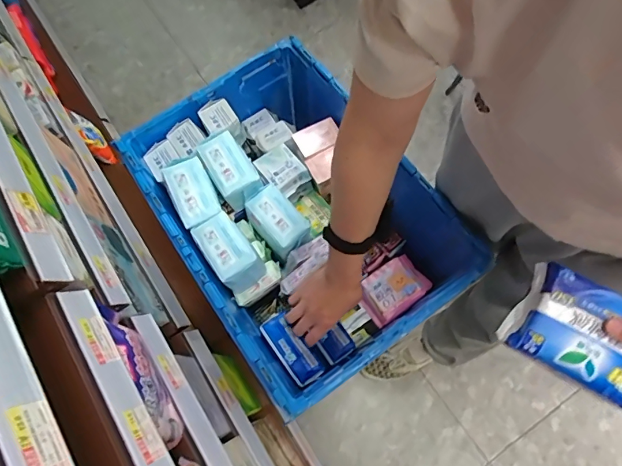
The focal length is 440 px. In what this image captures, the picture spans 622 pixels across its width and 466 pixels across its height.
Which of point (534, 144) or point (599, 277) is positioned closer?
point (534, 144)

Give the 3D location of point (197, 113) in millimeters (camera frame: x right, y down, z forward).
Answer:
(-226, -237, 866)

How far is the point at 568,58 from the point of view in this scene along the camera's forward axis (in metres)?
0.29

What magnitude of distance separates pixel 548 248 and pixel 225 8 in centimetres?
153.0

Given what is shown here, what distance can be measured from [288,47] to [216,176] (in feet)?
1.05

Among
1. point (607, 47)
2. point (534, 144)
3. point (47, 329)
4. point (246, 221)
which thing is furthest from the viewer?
point (246, 221)

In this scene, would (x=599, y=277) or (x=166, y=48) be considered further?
(x=166, y=48)

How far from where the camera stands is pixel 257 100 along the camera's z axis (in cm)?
95.9

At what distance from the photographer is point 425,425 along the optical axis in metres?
1.34

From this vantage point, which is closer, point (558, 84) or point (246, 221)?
point (558, 84)

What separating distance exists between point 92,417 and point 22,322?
14.4 cm

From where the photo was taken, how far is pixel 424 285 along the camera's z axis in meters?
0.87

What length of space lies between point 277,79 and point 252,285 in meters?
0.46

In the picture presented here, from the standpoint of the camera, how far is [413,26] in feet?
1.00

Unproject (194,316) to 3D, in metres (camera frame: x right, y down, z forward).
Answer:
(-0.317, 0.226, 1.184)

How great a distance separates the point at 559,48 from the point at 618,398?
1.107ft

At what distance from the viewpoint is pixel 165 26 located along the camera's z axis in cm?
163.4

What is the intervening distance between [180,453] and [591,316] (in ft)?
1.86

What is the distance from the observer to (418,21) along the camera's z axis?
300 mm

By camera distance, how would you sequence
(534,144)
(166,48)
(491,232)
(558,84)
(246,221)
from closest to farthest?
1. (558,84)
2. (534,144)
3. (491,232)
4. (246,221)
5. (166,48)

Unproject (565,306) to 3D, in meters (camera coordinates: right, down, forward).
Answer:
(0.256, 0.074, 0.439)

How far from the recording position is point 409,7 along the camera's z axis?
294 millimetres

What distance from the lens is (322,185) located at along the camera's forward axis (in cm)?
85.7
